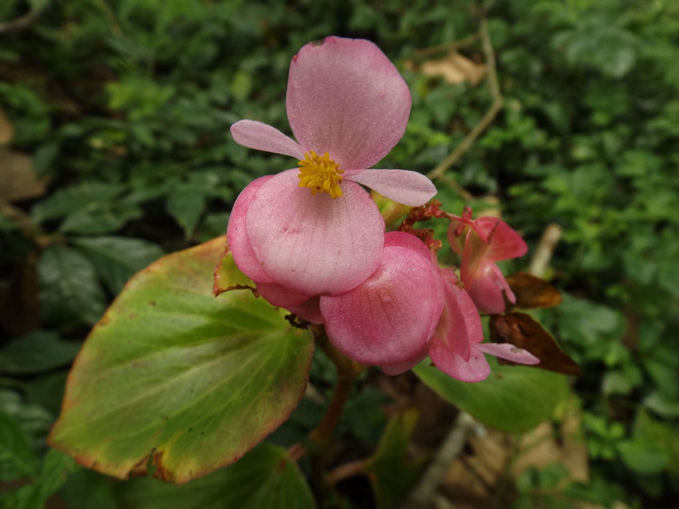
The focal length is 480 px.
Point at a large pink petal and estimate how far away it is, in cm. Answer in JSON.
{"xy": [315, 235], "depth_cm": 7.4}
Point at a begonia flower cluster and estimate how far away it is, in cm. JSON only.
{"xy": [346, 227], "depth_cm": 7.6}
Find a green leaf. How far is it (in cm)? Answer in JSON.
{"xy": [180, 374], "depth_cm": 10.4}
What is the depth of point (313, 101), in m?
0.074
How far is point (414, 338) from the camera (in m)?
0.074
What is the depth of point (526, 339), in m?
0.088
